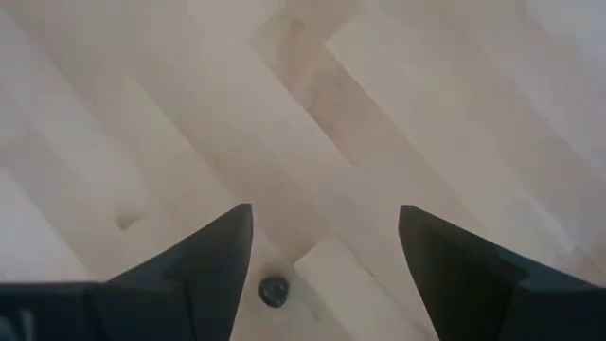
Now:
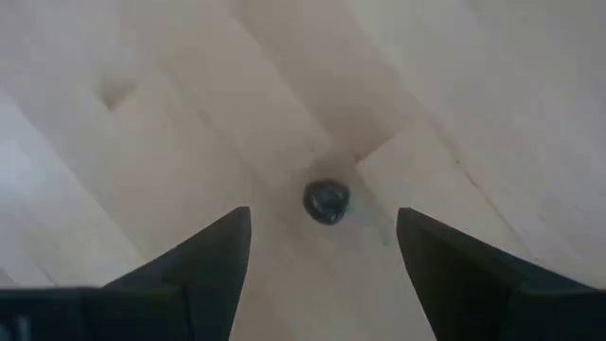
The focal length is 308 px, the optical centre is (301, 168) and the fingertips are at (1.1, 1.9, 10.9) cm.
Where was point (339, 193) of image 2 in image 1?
[281, 286]
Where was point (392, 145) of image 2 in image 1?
[317, 250]
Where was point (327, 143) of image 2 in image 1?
[272, 249]
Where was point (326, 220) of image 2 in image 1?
[274, 304]
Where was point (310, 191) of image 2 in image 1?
[262, 285]
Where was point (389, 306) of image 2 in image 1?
out of view
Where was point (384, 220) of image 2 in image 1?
[315, 301]
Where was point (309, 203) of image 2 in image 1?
[262, 293]
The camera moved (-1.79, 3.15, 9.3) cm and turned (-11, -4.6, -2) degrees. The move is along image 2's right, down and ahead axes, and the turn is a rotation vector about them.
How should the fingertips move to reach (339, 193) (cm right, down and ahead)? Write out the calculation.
Match in image 1: (281, 286)
Lens distortion: small
With the camera's turn undone = (281, 286) rotated by (11, 4.6, 2) degrees = (303, 222)
Disparity in x = 303 - 339 = -36 px
Pixels from centre = 303 - 301 = 2 px
Depth = (focal length · move right - pixels from centre · move ahead) / disparity = (308 · (-1.79) - 2 · 9.3) / (-36) = (-551.32 - 18.6) / (-36) = -569.92 / (-36) = 15.8 cm
Right of the camera = (x - centre x) · depth / focal length = (339 - 301) · 15.8 / 308 = 1.9 cm
Down from the camera = (y - centre y) · depth / focal length = (193 - 168) · 15.8 / 308 = 1.3 cm
Offset = (right, down, depth) - fingertips = (1.9, 1.3, 15.8) - (1.1, 1.9, 10.9) = (0.8, -0.6, 4.9) cm
Between the fingers? no
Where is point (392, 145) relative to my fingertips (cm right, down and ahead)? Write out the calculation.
Match in image 1: (317, 250)
Lens distortion: small
With the camera's turn undone = (317, 250) rotated by (11, 4.6, 2) degrees = (339, 190)
Disparity in x = 339 - 392 = -53 px
Pixels from centre = 339 - 301 = 38 px
Depth = (focal length · move right - pixels from centre · move ahead) / disparity = (308 · (-1.79) - 38 · 9.3) / (-53) = (-551.32 - 353.4) / (-53) = -904.72 / (-53) = 17.1 cm
Right of the camera = (x - centre x) · depth / focal length = (392 - 301) · 17.1 / 308 = 5.1 cm
Down from the camera = (y - centre y) · depth / focal length = (145 - 168) · 17.1 / 308 = -1.3 cm
Offset = (right, down, depth) - fingertips = (5.1, -1.3, 17.1) - (1.1, 1.9, 10.9) = (4.0, -3.2, 6.2) cm
Between the fingers? no
